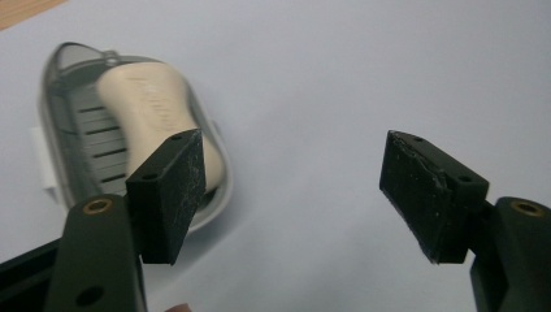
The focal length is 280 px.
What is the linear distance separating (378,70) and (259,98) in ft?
0.35

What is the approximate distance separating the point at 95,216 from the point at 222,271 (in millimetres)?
130

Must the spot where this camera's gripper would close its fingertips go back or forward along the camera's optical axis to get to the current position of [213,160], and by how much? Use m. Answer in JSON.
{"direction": "forward", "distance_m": 0.064}

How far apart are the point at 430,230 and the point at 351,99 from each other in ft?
0.54

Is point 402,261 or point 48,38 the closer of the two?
point 402,261

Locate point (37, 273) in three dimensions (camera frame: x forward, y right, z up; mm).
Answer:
(63, -54, -26)

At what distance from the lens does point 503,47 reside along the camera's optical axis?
0.25 m

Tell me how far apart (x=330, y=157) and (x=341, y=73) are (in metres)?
0.08

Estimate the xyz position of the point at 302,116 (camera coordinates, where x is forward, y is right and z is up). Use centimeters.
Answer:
(22.3, 2.1, 3.1)

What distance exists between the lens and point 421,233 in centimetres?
8.4

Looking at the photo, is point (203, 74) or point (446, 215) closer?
point (446, 215)

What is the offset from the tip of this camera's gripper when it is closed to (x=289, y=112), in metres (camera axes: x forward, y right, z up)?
(0.116, 0.006, 0.030)

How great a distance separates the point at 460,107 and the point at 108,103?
0.860 ft

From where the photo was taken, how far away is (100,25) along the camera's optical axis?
0.24m

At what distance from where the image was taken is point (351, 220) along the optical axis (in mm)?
198

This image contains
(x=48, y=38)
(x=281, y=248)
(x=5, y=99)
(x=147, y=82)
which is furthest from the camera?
(x=48, y=38)

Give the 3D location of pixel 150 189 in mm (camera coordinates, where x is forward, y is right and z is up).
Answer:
(72, -32, -8)

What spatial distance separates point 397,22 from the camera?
0.845 feet

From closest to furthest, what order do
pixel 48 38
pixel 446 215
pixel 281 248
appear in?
pixel 446 215 < pixel 281 248 < pixel 48 38

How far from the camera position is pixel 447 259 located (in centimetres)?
7.8

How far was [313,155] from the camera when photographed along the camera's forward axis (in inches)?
8.36

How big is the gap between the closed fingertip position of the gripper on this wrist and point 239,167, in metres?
0.10

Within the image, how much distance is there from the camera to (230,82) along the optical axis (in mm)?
229

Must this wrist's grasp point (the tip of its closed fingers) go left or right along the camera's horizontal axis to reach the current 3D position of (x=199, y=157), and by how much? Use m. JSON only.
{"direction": "left", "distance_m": 0.032}

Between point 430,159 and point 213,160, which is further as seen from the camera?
point 213,160

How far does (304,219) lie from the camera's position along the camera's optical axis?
0.645ft

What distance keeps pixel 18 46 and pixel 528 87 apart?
429mm
